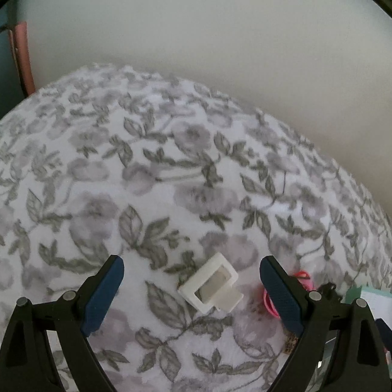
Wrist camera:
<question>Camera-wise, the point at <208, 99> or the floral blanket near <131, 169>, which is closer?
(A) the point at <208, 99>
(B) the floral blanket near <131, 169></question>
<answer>(B)</answer>
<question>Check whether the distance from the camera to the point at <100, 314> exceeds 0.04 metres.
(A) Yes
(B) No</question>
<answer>(A)</answer>
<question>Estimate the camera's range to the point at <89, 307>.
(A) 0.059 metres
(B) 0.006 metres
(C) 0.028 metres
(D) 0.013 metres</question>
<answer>(A)</answer>
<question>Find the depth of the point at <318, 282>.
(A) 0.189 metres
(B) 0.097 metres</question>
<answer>(A)</answer>
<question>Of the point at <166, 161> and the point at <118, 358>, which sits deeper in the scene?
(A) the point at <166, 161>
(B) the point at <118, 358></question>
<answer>(A)</answer>
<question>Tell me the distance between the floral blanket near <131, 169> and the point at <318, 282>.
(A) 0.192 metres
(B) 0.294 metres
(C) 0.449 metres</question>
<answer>(B)</answer>
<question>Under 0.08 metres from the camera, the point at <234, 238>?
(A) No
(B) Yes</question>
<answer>(A)</answer>
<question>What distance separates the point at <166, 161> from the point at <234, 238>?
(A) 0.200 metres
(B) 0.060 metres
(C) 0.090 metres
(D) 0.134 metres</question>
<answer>(D)</answer>
